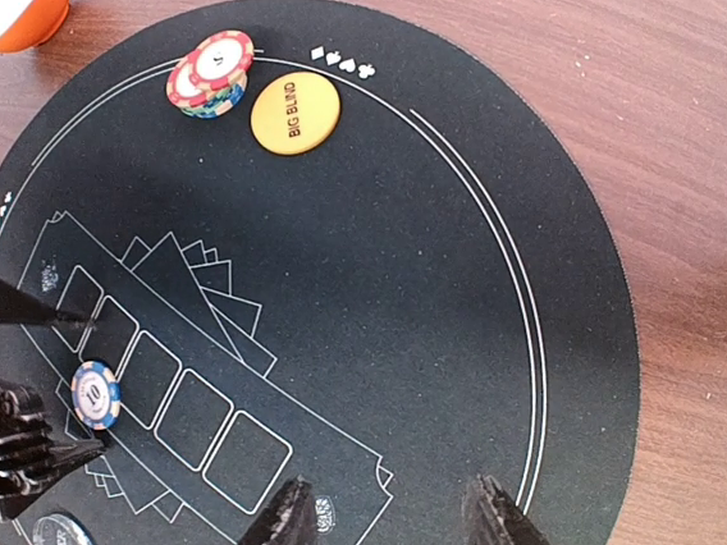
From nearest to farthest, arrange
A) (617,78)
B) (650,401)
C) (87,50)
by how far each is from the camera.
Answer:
(650,401) → (617,78) → (87,50)

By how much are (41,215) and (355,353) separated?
0.793 feet

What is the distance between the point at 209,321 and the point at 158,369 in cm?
4.1

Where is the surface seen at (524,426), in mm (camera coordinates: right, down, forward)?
(69, 67, 172)

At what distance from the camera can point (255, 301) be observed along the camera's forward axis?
0.204 metres

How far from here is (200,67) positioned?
20.8 centimetres

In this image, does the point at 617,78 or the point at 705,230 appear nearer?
the point at 705,230

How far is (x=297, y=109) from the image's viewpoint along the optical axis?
0.214 metres

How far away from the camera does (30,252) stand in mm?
244

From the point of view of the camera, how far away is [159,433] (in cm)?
20.3

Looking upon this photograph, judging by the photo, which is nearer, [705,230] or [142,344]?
[705,230]

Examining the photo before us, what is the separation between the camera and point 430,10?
0.218 m

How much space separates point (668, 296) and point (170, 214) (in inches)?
10.18

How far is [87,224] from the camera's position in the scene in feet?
0.771

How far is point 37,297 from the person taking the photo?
0.236m

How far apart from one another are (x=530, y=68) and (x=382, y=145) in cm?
9.1

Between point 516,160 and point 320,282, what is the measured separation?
0.355 ft

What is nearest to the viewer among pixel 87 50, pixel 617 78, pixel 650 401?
pixel 650 401

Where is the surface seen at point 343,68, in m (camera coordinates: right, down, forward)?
(-0.011, -0.110, 0.218)

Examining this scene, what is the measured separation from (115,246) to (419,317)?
0.582 ft

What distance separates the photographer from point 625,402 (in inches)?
6.48

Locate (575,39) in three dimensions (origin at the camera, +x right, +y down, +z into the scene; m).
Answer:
(0.118, -0.131, 0.199)

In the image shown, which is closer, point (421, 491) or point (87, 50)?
point (421, 491)
